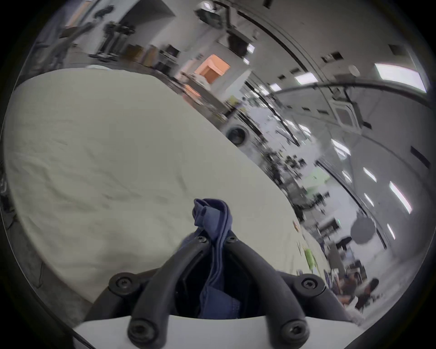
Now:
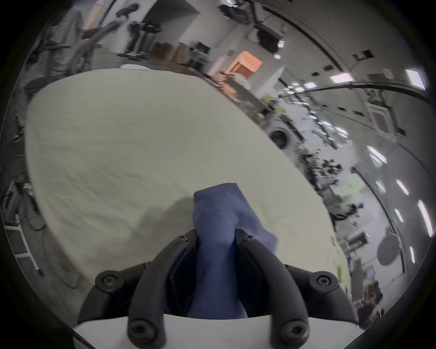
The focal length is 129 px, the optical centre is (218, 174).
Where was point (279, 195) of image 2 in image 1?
[208, 172]
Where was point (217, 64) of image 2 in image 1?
[184, 67]
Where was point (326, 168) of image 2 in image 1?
[289, 163]
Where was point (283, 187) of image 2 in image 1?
[218, 168]
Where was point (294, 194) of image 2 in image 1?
[235, 176]
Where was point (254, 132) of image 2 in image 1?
[196, 122]
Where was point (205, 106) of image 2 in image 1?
[144, 97]
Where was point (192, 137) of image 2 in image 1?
[116, 116]
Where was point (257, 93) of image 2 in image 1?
[221, 96]
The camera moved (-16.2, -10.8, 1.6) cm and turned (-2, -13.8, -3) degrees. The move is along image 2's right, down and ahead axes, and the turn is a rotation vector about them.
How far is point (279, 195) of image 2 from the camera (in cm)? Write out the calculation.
Same point in image 1: (208, 172)
Lens distortion: too large to triangulate
Depth ≈ 47.1 cm
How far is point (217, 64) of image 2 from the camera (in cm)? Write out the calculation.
Same point in image 1: (184, 67)
Lens distortion: too large to triangulate
Depth ≈ 464.8 cm
